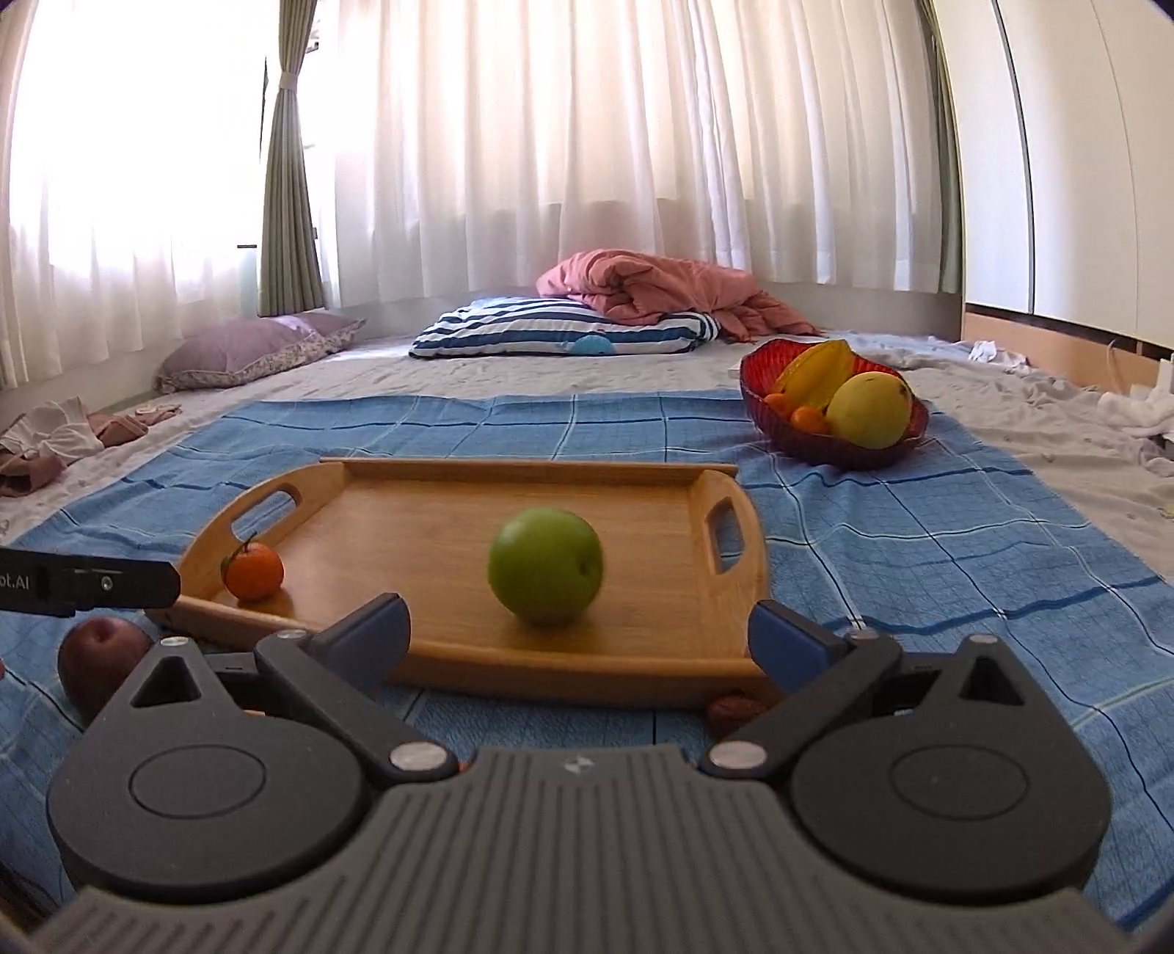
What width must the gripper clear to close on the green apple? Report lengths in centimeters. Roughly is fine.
Roughly 5cm

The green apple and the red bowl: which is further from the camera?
The red bowl

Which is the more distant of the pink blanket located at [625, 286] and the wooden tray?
The pink blanket

